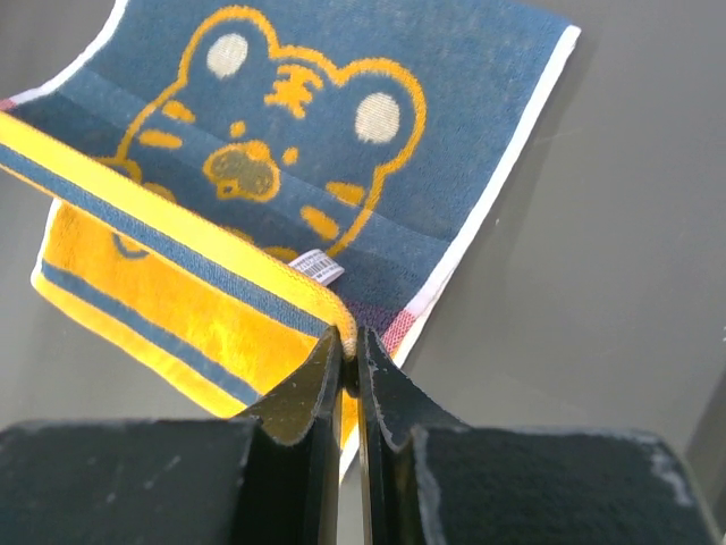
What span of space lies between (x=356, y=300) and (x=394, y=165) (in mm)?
74

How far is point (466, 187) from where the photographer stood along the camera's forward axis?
226 mm

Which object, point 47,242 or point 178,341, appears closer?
point 178,341

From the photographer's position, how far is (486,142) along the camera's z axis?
22.4cm

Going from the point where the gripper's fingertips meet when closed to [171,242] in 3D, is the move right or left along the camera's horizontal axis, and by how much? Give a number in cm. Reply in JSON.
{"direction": "left", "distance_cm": 7.2}

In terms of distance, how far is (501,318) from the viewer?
0.723ft

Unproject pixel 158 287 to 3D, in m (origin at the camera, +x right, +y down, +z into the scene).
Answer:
(-0.126, 0.007, 0.273)

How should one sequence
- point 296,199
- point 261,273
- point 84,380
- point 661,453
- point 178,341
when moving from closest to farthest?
1. point 661,453
2. point 261,273
3. point 296,199
4. point 178,341
5. point 84,380

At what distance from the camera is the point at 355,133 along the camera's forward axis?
240mm

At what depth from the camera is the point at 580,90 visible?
0.697ft

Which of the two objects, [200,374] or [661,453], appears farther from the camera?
[200,374]

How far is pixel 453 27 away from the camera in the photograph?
0.230 m

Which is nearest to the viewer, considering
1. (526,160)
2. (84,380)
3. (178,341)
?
(526,160)

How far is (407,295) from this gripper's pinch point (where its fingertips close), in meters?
0.080

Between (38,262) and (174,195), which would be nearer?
(174,195)

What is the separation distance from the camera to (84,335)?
29.3cm

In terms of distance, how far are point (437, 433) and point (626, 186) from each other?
8.49 inches

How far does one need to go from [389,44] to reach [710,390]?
229 mm

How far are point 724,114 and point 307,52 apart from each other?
0.678 feet

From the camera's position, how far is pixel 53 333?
0.987 feet

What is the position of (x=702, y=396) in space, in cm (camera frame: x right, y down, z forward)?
(15.1, 5.4, 19.5)

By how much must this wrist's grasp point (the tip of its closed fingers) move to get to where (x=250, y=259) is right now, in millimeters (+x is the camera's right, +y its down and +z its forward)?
(-36, -26, 9)

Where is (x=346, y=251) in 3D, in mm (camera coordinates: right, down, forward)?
(-9, -13, 234)

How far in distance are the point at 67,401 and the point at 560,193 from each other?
1.085 feet

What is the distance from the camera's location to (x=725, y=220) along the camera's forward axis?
195mm

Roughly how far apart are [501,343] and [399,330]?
0.051 metres

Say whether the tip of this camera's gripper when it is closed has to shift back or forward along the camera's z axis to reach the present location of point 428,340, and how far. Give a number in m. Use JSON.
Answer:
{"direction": "forward", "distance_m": 0.081}
